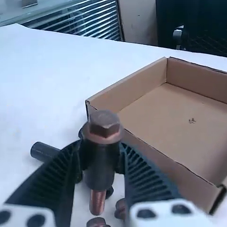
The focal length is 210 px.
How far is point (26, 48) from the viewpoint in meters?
0.499

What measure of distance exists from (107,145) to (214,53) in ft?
2.401

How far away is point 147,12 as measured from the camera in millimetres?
1202

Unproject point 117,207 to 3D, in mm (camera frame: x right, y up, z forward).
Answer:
(3, -77, 175)

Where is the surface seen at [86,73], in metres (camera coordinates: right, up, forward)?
(-0.048, 0.072, 0.382)

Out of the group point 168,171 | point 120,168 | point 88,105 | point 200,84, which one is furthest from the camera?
point 200,84

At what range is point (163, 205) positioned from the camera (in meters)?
0.079

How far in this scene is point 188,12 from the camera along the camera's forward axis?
0.691 metres

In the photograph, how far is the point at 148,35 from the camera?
1.289m

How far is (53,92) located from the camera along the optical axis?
13.29 inches

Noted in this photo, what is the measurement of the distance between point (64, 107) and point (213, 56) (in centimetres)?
29.3

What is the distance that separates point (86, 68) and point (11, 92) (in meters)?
0.136

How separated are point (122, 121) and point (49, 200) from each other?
7.53 inches

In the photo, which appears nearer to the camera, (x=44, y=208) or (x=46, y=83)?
(x=44, y=208)

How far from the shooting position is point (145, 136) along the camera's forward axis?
24.7 cm

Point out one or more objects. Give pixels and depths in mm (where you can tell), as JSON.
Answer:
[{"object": "bolt", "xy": [102, 124], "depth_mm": 100}, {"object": "cardboard box", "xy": [161, 165]}, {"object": "spare sleeve", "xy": [44, 151], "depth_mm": 218}, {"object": "table", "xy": [11, 85], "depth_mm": 360}, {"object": "upright sleeve", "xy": [99, 165], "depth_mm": 110}]

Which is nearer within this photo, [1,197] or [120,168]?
[120,168]

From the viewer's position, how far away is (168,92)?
31.5cm
